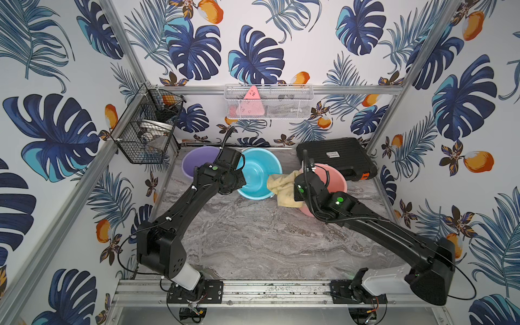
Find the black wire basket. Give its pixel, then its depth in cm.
(142, 135), 85.0 cm
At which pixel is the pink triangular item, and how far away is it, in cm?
(252, 107), 89.0 cm
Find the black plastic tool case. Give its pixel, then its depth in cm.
(348, 153), 111.9 cm
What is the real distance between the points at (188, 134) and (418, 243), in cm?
118.7
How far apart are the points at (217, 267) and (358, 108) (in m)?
1.021
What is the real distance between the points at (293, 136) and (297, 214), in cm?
47.9
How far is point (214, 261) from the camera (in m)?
0.837
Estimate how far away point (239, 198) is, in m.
1.024
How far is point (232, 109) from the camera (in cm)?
90.1
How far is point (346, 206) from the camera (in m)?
0.530
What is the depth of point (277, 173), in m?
0.869
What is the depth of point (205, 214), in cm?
96.7
